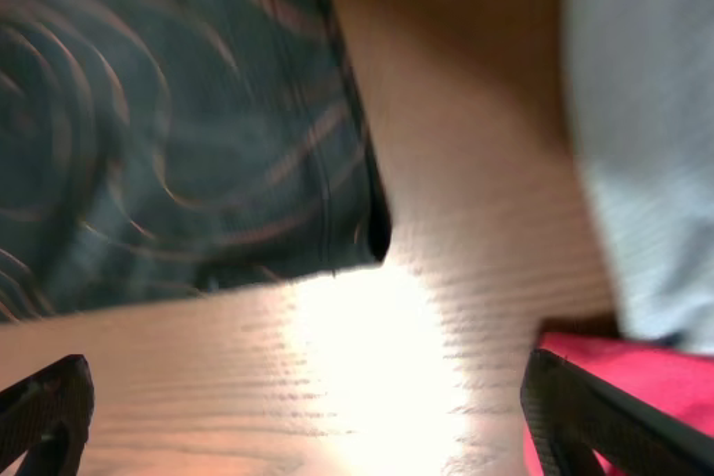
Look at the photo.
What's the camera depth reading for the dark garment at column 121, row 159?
183 mm

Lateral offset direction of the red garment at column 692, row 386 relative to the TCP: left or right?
right

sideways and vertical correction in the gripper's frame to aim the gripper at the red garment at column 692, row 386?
124 mm to the right; 34 mm down

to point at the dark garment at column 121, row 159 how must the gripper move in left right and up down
75 mm to the left; 19 mm up

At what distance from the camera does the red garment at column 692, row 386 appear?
141 mm

